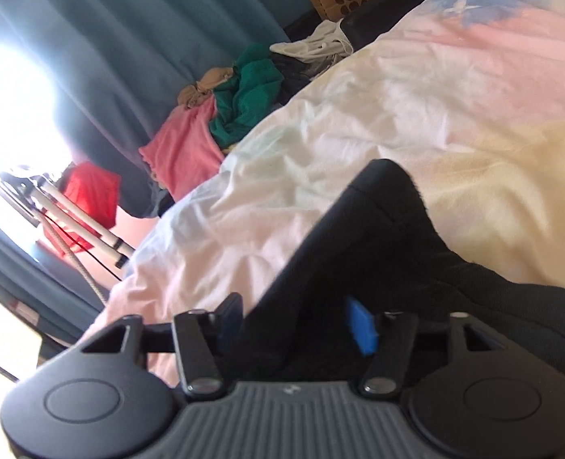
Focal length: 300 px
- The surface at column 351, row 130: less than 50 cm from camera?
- yes
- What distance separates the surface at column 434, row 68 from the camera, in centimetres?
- 30.7 cm
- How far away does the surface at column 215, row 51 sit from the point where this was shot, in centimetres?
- 126.4 cm
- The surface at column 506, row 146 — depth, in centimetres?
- 19.6 cm
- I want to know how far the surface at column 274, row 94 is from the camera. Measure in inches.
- 36.0 in
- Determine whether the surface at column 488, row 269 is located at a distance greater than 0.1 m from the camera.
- yes
